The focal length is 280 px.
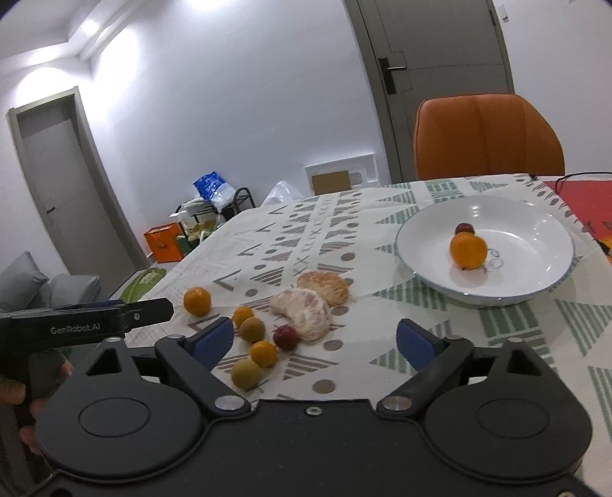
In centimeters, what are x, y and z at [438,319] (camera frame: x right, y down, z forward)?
(11.6, 6.3, 24.3)

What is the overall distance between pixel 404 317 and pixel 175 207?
8.211 ft

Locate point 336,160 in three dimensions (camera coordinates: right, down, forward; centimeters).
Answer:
(14.2, -58.4, 175.1)

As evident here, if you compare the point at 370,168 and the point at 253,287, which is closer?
the point at 253,287

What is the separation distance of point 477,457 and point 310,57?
6.189ft

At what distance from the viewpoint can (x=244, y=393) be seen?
231mm

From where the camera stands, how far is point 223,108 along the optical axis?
1772mm

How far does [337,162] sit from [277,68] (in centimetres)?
74.4

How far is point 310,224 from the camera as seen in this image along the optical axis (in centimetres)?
50.9

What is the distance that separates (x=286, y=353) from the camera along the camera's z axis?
0.872 ft

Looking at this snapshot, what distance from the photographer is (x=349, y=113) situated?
1601 mm

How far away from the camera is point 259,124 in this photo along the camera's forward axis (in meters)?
1.779

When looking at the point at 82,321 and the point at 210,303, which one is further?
the point at 210,303

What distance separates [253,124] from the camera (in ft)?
5.887

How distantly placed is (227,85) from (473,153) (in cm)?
168.8

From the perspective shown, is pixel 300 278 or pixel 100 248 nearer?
pixel 300 278

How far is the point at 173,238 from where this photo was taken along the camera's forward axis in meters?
2.344

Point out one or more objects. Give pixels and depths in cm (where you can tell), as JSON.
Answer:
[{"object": "yellowish fruit", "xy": [247, 374], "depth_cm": 23.2}, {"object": "white bowl", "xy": [536, 285]}, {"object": "dark red plum", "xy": [286, 337], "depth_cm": 26.3}]
